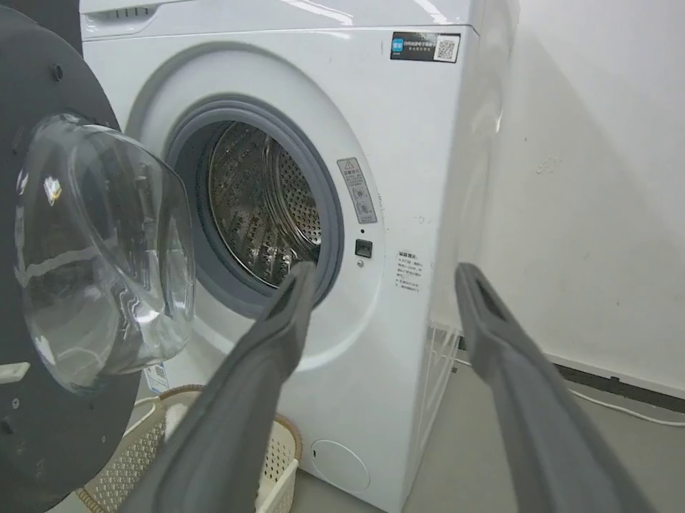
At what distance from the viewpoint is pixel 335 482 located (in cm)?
61.7

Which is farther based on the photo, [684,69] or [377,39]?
[684,69]

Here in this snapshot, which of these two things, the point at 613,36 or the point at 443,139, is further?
the point at 613,36

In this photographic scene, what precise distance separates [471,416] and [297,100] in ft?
2.499

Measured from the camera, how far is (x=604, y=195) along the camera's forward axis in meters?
0.709

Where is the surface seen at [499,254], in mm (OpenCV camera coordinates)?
(402, -5, 865)

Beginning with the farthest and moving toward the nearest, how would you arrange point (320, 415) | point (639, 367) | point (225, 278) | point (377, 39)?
point (639, 367)
point (225, 278)
point (320, 415)
point (377, 39)

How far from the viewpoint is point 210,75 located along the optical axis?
18.72 inches

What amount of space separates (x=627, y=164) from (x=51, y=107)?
0.927 metres

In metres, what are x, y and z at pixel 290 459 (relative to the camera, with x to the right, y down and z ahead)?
(-0.082, 0.328, 0.572)

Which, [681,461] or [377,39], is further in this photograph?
[681,461]

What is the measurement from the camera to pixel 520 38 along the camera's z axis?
0.687 metres

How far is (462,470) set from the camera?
672 millimetres

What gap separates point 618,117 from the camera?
0.650 metres

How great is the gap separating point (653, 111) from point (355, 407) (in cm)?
79.3

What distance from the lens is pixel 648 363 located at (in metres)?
0.773

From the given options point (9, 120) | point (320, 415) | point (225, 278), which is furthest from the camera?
point (225, 278)

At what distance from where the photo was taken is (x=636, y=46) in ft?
1.962

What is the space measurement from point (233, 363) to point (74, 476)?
368 millimetres

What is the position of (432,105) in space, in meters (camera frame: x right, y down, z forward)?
(0.087, -0.148, 0.333)

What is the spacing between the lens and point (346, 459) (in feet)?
1.891

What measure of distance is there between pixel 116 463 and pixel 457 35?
2.483 feet

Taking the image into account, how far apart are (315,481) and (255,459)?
696mm
